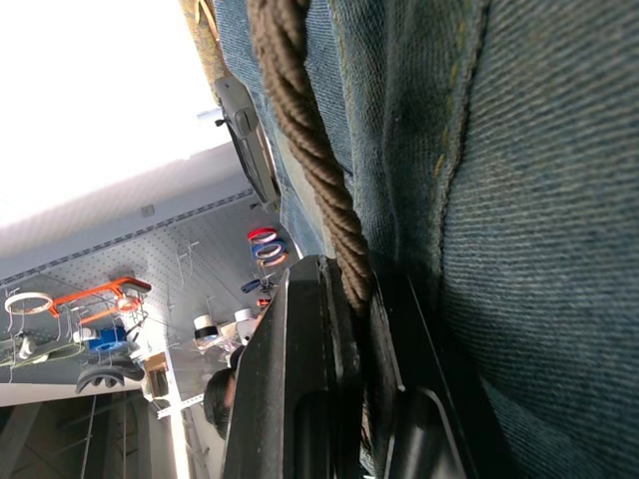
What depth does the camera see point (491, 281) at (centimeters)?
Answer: 7.0 cm
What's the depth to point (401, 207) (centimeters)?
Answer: 8.8 cm
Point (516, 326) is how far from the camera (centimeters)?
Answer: 6.8 cm
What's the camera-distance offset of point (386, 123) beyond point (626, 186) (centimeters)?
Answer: 3.3 cm
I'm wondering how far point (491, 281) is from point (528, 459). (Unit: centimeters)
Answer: 3.7 cm
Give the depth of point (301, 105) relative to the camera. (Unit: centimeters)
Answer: 6.4 cm
